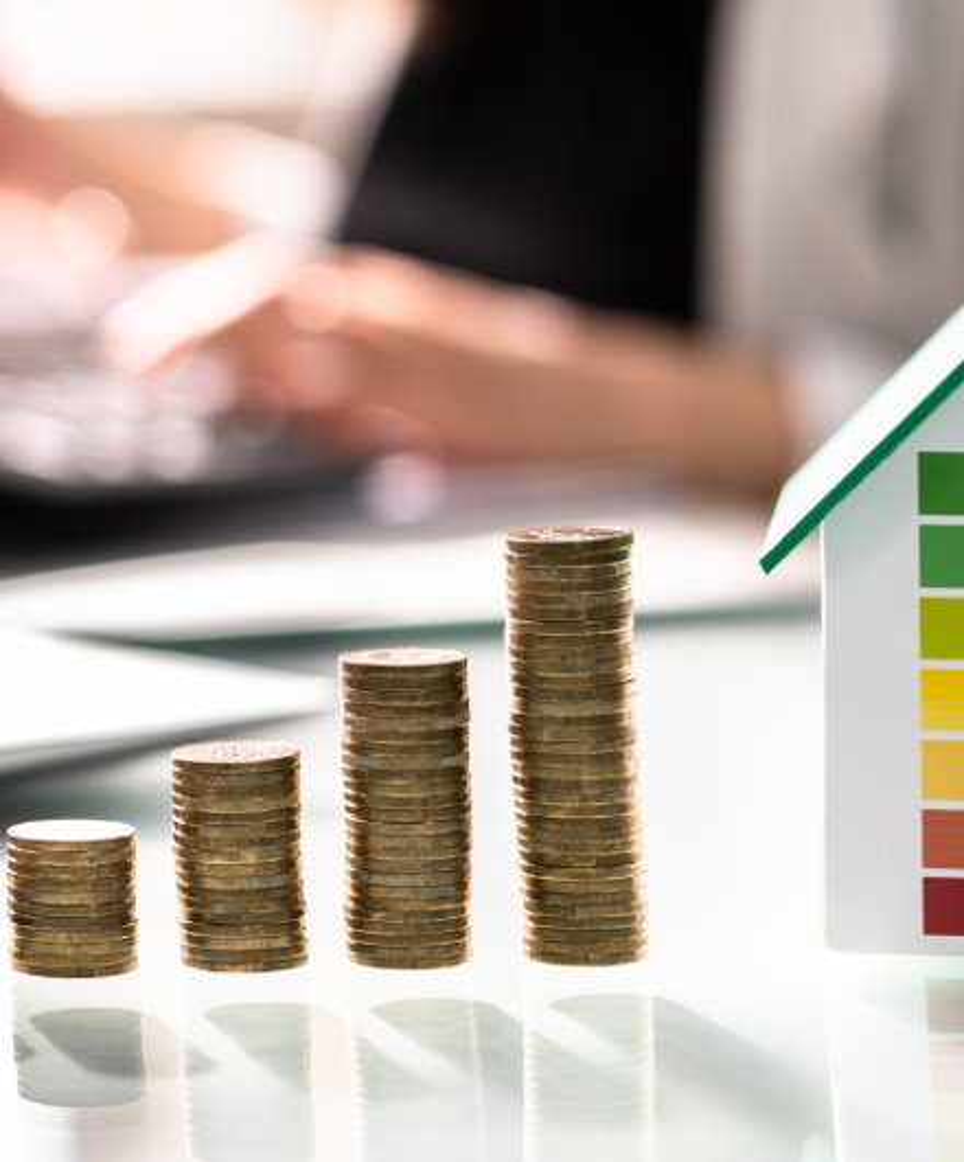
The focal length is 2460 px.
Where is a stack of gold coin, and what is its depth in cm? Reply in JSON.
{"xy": [577, 742], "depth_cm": 42.5}
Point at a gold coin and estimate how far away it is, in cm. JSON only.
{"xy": [71, 836], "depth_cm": 42.7}
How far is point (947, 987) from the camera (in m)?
0.41
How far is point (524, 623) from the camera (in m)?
0.43
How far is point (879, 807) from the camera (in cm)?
42.1
